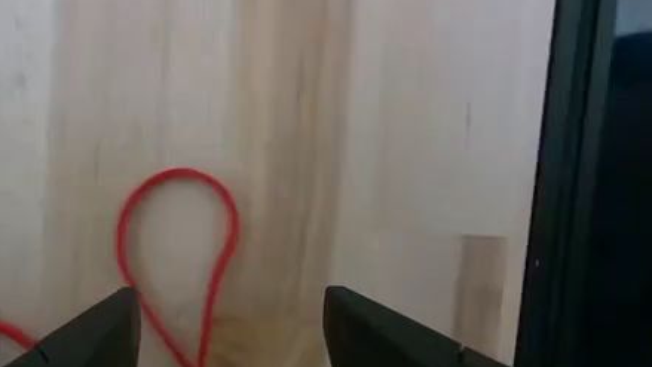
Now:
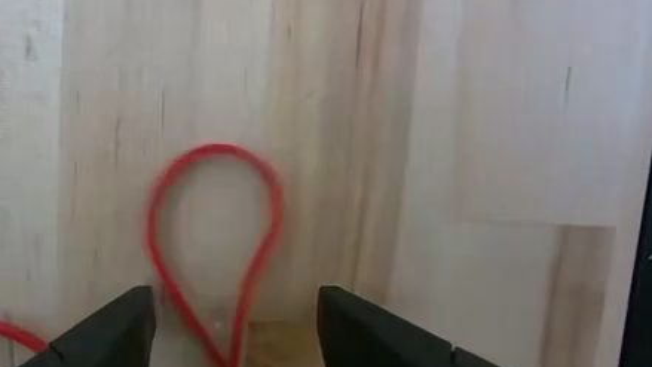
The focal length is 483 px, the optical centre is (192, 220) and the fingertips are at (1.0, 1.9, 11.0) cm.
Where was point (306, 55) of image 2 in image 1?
[257, 93]
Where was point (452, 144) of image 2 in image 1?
[376, 167]
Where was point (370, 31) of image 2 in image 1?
[310, 72]
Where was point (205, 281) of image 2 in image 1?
[169, 284]
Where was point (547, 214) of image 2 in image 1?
[453, 227]
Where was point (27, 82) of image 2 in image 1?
[20, 109]
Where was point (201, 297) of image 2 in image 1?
[165, 298]
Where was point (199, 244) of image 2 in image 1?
[164, 253]
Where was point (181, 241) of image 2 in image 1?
[148, 250]
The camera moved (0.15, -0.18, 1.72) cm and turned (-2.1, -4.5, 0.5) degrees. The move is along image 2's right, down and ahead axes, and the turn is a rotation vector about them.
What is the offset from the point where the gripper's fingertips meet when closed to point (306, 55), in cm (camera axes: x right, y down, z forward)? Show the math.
In image 1: (257, 93)
Lens distortion: small
Without the rotation = (257, 93) rotated by (2.1, 4.5, -0.5) degrees = (296, 71)
Disparity in y = 71 - 55 = 16 px
Pixels from centre = 71 - 220 = -149 px
Depth = (focal length × move down - pixels from centre × move ahead) / disparity = (483 × (-0.18) - (-149) × 1.72) / 16 = (-86.94 - (-256.28)) / 16 = 169.34 / 16 = 10.6 cm
Right of the camera = (x - centre x) × depth / focal length = (306 - 192) × 10.6 / 483 = 2.5 cm
Down from the camera = (y - centre y) × depth / focal length = (55 - 220) × 10.6 / 483 = -3.6 cm
From the fingertips = (right, down, depth) - fingertips = (2.5, -3.6, 10.6) - (1.0, 1.9, 11.0) = (1.5, -5.5, -0.4) cm
If I closed now, would that point be between the fingertips? no
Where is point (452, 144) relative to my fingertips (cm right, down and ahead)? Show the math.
In image 1: (376, 167)
Lens distortion: small
Without the rotation = (376, 167) rotated by (2.1, 4.5, -0.5) degrees = (421, 145)
Disparity in x = 421 - 452 = -31 px
Pixels from centre = 421 - 192 = 229 px
Depth = (focal length × move right - pixels from centre × move ahead) / disparity = (483 × 0.15 - 229 × 1.72) / (-31) = (72.45 - 393.88) / (-31) = -321.43 / (-31) = 10.4 cm
Right of the camera = (x - centre x) × depth / focal length = (452 - 192) × 10.4 / 483 = 5.6 cm
Down from the camera = (y - centre y) × depth / focal length = (144 - 220) × 10.4 / 483 = -1.6 cm
From the fingertips = (right, down, depth) - fingertips = (5.6, -1.6, 10.4) - (1.0, 1.9, 11.0) = (4.6, -3.5, -0.6) cm
If I closed now, would that point be between the fingertips? no
